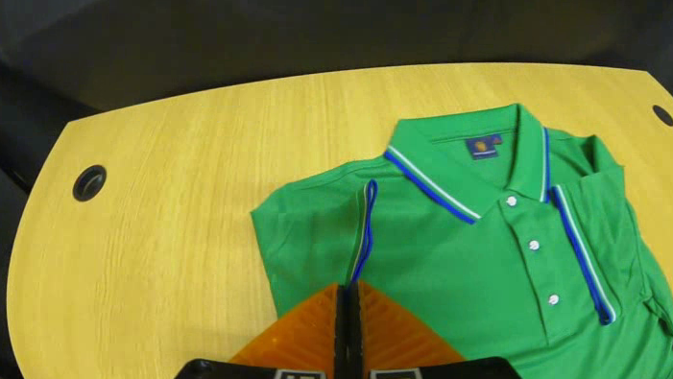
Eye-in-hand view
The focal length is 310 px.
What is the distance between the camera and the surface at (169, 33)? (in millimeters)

278

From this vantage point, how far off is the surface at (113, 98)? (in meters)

0.345

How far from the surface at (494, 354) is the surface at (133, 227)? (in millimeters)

321

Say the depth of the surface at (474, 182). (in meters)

0.244

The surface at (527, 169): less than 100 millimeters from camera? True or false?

false

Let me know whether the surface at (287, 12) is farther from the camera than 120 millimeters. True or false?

true

